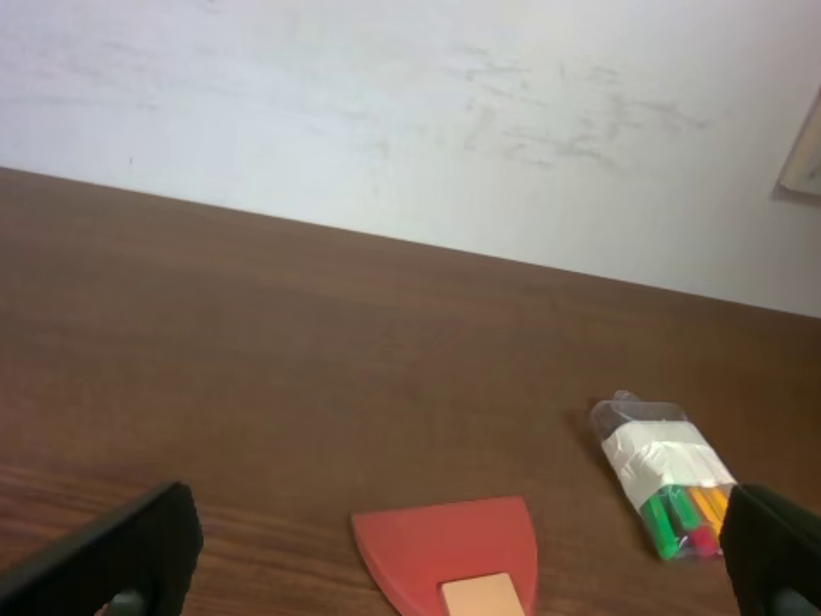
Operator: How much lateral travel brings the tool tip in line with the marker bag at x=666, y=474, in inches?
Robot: The horizontal offset in the image from the tool tip to the marker bag at x=666, y=474 is 4.7 in right.
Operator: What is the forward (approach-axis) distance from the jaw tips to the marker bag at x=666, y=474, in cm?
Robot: For the fingertips to be even with the marker bag at x=666, y=474, the arm must advance 18.1 cm.
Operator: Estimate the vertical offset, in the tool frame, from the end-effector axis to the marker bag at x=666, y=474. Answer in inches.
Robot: The up/down offset of the marker bag at x=666, y=474 from the tool axis, in the gripper's frame, is 6.0 in down.
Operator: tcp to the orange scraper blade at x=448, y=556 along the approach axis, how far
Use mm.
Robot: Looking down the gripper's axis, the fingertips are behind the orange scraper blade at x=448, y=556 by 127 mm.
